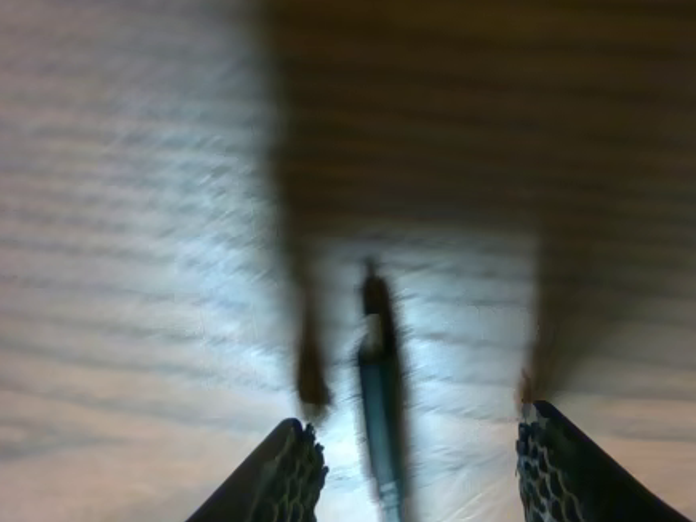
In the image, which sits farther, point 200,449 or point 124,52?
point 200,449

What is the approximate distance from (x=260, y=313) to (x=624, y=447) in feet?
0.248

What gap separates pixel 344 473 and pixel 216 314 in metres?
0.045

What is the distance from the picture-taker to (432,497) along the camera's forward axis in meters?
0.109

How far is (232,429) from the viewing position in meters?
0.103

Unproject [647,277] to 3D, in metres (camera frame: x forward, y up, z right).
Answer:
(0.078, -0.003, 0.048)

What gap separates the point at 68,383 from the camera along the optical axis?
10.0cm

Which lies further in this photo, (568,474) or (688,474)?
(688,474)

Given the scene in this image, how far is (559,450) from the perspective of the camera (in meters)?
0.073

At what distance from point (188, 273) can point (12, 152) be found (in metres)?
0.029

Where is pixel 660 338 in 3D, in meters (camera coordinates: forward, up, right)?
(0.083, -0.013, 0.053)

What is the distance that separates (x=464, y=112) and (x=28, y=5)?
0.056 metres

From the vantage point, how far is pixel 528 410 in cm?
9.4

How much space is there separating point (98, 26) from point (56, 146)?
0.061 feet

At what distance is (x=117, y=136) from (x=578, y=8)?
0.206 feet

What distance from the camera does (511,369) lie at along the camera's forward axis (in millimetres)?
90

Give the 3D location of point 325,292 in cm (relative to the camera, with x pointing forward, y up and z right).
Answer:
(8.5, -0.5, -0.3)

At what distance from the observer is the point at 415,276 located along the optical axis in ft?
0.269

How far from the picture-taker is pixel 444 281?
0.268 feet

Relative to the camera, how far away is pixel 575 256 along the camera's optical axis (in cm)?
7.7
